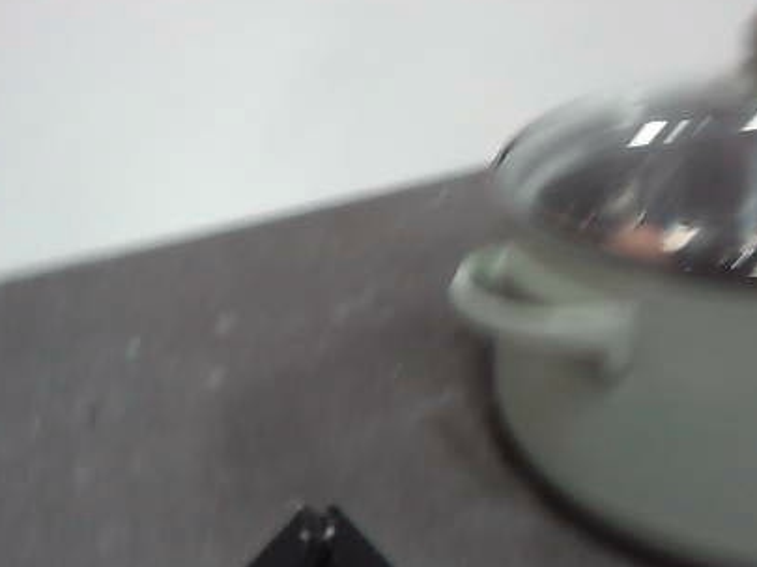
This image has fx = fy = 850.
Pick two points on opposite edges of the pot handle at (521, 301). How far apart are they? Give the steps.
Real size ≈ 7.1 cm
Endpoints: (456, 270), (629, 354)
Apparent size = √((629 - 456)² + (354 - 270)²) = 192 px
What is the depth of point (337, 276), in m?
0.63
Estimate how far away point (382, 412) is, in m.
0.46
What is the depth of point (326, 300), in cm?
59.8
